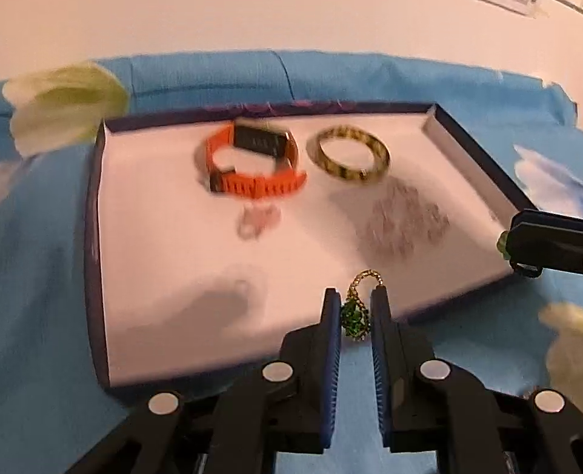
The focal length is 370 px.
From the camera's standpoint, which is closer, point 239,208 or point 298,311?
point 298,311

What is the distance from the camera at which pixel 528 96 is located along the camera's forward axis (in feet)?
1.472

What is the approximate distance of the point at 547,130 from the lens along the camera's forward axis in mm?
423

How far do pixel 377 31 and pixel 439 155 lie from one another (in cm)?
15.1

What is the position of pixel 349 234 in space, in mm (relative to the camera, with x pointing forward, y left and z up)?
(237, -37, 1)

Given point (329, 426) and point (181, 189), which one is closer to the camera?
point (329, 426)

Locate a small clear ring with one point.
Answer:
[256,223]

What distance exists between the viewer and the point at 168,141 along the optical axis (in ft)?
0.850

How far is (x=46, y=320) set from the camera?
0.167 m

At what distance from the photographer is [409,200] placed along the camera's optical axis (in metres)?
0.267

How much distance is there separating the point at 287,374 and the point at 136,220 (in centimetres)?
17.1

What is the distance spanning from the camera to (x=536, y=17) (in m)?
0.369

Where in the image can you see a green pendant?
[354,318]

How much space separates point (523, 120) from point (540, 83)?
0.335 feet

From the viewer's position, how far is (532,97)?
1.489 ft

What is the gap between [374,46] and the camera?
1.157 ft

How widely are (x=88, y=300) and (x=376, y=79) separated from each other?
0.337m

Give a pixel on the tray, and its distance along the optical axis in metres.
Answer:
(477, 159), 0.290 metres

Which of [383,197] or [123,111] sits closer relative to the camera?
[383,197]

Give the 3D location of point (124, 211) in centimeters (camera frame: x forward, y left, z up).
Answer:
(22.1, 10.7, 1.4)
